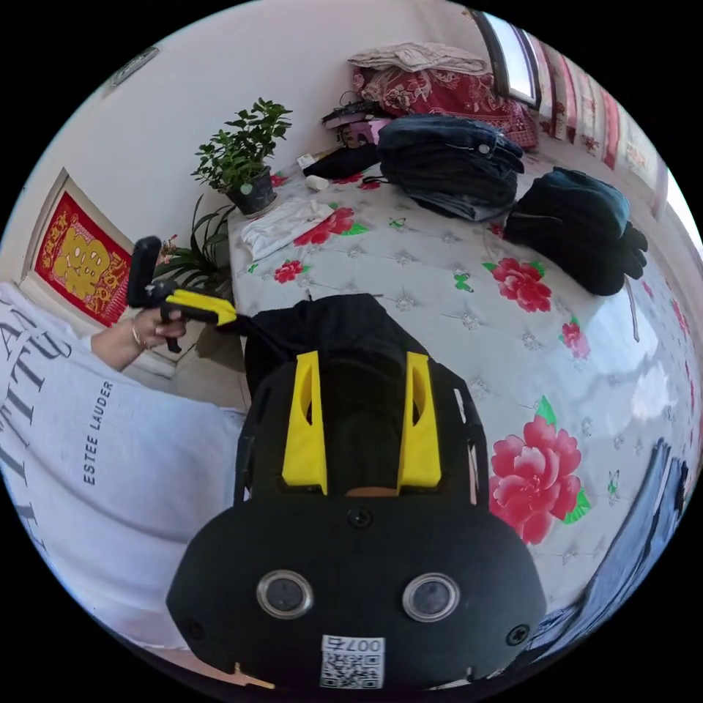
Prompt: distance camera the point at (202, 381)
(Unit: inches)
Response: 64.8 inches

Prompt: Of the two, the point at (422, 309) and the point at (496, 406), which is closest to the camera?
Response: the point at (496, 406)

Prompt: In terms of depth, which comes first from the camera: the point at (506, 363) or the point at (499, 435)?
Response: the point at (499, 435)

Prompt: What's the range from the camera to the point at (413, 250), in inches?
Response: 17.9 inches

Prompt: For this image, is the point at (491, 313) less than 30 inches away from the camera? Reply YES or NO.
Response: YES

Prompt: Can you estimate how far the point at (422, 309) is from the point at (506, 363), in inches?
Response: 7.4 inches

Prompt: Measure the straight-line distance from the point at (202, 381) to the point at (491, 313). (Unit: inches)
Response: 84.4 inches

